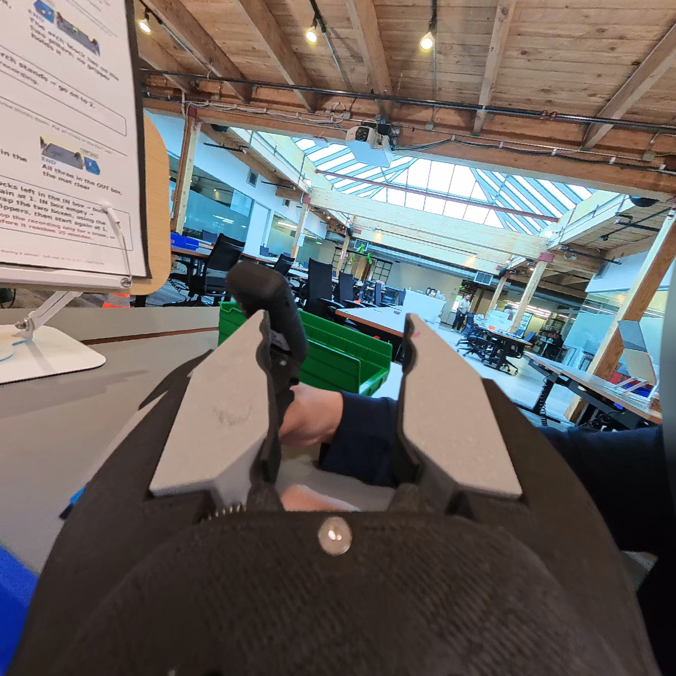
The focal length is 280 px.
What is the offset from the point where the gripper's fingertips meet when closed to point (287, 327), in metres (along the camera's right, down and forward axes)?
(-0.039, 0.006, 0.068)

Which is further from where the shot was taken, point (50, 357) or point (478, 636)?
point (50, 357)

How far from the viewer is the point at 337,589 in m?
0.044

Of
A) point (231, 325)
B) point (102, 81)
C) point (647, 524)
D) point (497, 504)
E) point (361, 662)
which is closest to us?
point (361, 662)

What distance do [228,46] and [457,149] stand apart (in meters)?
3.444

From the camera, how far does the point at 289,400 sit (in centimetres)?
22.3

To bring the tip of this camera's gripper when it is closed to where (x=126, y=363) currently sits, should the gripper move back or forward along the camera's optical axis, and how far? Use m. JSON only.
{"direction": "forward", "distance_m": 0.260}

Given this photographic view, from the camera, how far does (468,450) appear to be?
6.9cm

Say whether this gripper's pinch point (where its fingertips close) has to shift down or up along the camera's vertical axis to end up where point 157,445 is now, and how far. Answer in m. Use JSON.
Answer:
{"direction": "down", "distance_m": 0.041}

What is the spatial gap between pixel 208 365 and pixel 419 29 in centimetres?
418.0

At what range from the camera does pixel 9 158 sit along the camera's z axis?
0.857 feet

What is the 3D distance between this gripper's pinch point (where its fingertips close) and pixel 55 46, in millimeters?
420

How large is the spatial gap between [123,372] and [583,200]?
6.673 m

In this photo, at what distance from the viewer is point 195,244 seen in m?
2.946

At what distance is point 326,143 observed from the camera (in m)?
4.936

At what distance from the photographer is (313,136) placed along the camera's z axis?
4437mm

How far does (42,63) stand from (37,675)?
0.466 metres

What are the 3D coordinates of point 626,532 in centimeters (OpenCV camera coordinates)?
(28.8, 19.4, 28.3)

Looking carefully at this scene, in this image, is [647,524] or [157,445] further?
[647,524]

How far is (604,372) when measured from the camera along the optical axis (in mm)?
3549

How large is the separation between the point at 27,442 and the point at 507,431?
1.171 ft

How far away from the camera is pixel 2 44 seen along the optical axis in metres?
0.253

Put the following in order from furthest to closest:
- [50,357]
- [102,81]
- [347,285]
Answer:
[347,285], [50,357], [102,81]

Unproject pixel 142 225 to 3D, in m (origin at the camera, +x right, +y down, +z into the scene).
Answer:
(-0.258, -0.149, 0.374)

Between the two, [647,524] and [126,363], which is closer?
[647,524]

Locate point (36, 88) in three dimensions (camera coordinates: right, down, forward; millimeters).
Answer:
(-291, -241, 274)

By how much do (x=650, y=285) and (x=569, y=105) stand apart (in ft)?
7.248
